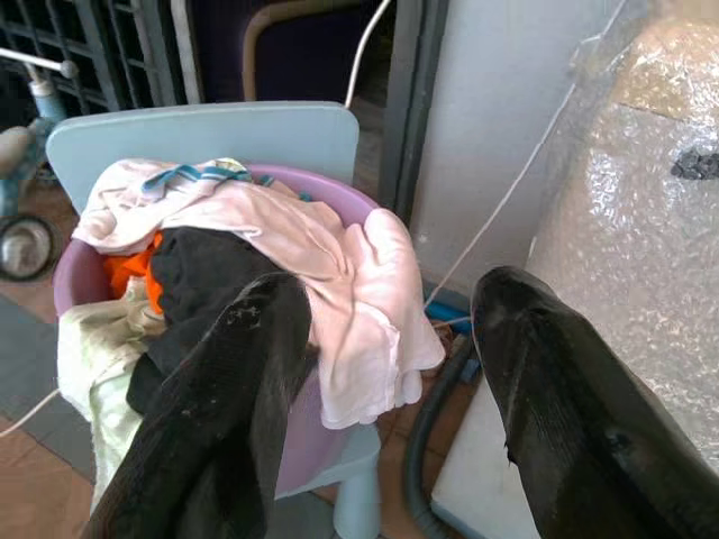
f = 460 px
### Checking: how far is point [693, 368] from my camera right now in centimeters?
34.2 centimeters

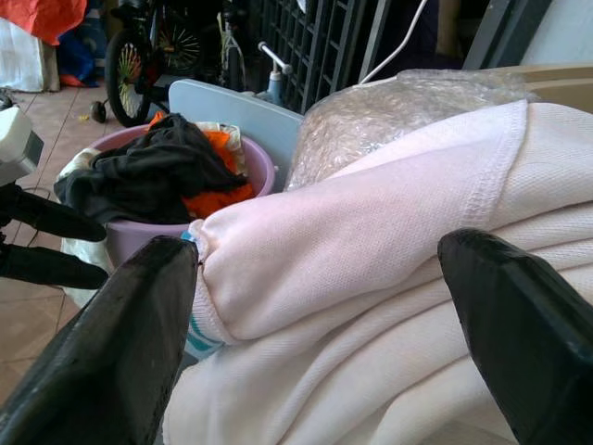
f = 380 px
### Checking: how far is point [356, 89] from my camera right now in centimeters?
32.5 centimeters

